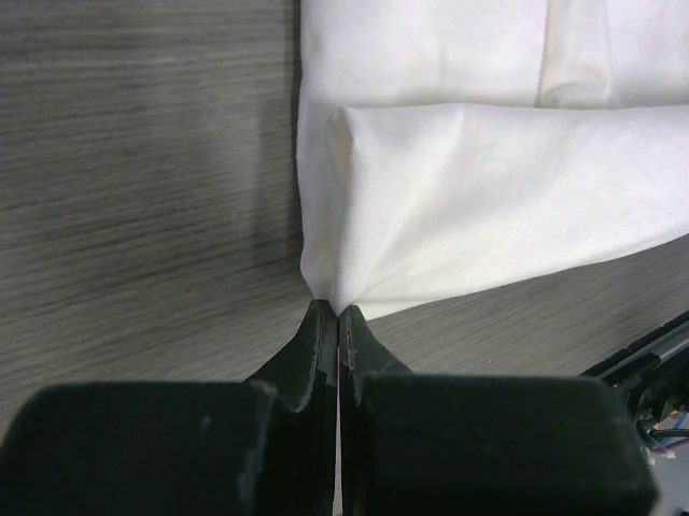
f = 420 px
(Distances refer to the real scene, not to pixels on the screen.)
the point at (287, 306) → the point at (241, 168) length: 0.056 meters
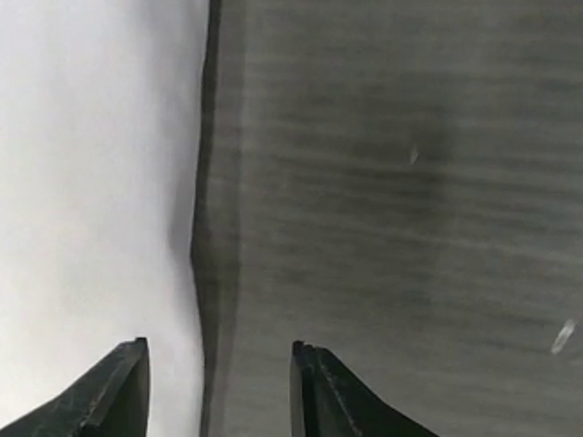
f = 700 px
the point at (70, 304) → the point at (47, 352) length: 0.019 meters
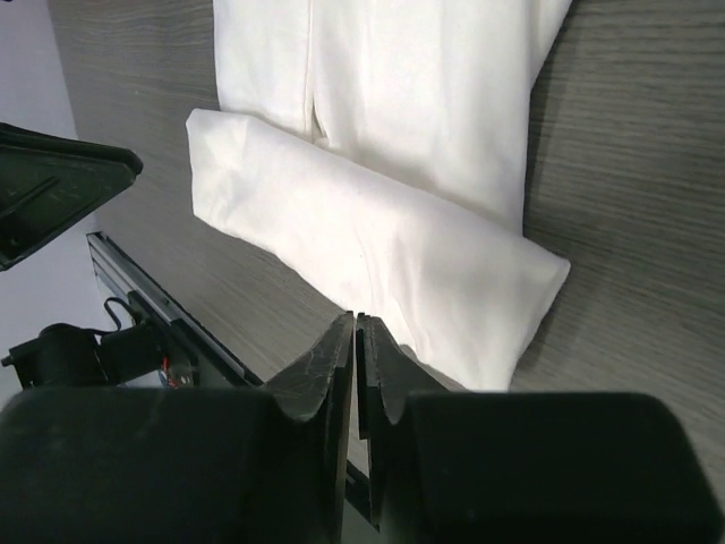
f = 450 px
the point at (312, 228) → the point at (665, 300) length: 0.153 meters
